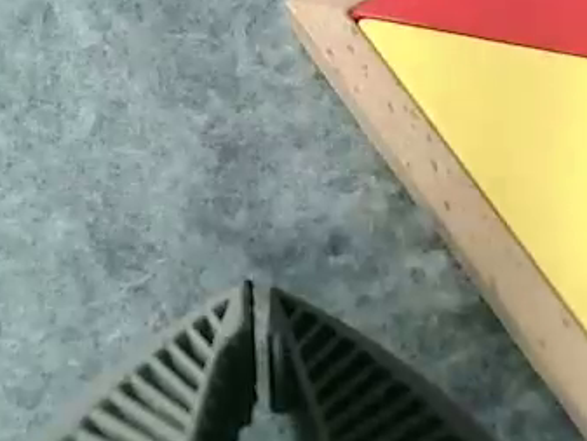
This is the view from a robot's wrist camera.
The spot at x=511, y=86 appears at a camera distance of 15.5 centimetres.
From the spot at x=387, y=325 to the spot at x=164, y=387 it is 5.9 centimetres.
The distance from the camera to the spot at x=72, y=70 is 17.1 centimetres.
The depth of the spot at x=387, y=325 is 15.4 centimetres.
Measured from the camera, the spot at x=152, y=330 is 15.6 centimetres away.
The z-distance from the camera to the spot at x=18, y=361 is 15.7 centimetres.
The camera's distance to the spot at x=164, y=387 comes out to 10.6 centimetres.
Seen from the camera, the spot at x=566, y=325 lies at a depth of 14.3 centimetres.
